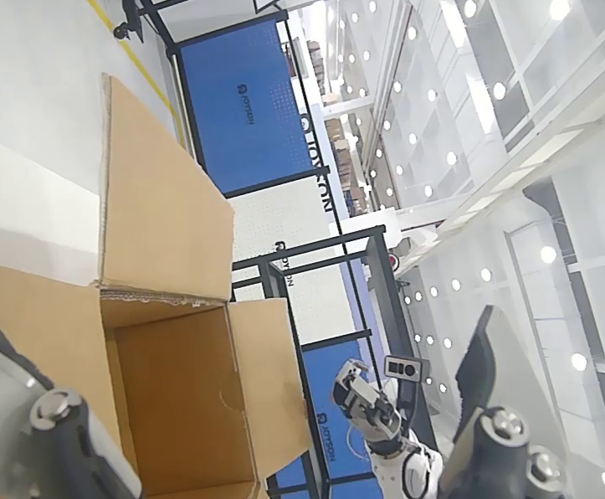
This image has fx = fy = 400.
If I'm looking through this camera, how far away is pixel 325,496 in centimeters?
114 cm.
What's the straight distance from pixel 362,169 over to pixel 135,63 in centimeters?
361 cm.
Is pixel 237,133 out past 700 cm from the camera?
No.
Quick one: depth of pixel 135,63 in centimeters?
265 cm.
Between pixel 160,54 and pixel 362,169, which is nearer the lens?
Pixel 160,54.
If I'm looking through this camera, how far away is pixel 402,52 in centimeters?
548 cm.
